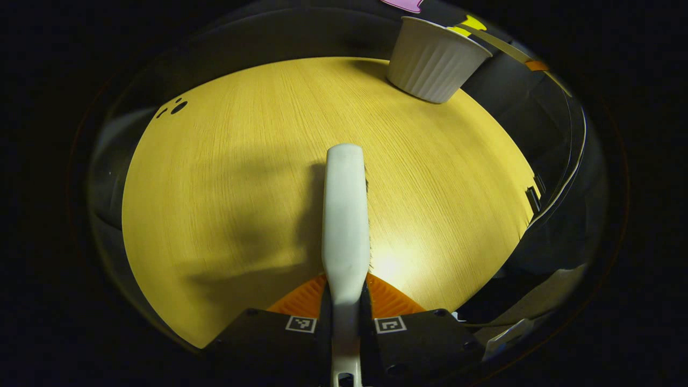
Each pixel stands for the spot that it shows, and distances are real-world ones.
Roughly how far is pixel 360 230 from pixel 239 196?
146 millimetres

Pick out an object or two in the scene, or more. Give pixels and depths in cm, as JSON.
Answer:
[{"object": "broom", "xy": [344, 214], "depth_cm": 12.5}]

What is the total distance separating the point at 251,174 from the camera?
18.6 centimetres

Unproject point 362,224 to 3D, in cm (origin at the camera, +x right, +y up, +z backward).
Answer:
(1.3, -2.2, -12.4)

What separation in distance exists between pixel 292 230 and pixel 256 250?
4.8cm

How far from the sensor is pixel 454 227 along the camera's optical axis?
0.637 feet

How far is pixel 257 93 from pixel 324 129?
18.9cm

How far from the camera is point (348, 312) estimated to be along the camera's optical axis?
9.6 cm

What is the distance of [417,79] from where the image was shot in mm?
253

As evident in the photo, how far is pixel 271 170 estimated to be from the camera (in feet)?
0.63

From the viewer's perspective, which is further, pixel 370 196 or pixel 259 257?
pixel 370 196

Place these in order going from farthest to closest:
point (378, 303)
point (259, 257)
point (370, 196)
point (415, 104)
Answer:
point (415, 104) > point (370, 196) > point (259, 257) > point (378, 303)

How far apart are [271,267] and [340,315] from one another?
9.3 cm

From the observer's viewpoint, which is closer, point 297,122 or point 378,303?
point 378,303

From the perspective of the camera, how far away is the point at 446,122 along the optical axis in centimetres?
27.9

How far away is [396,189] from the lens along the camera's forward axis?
0.662 feet

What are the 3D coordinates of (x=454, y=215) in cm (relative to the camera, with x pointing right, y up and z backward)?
(15.2, -2.7, -20.1)

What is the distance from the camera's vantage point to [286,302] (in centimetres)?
8.9
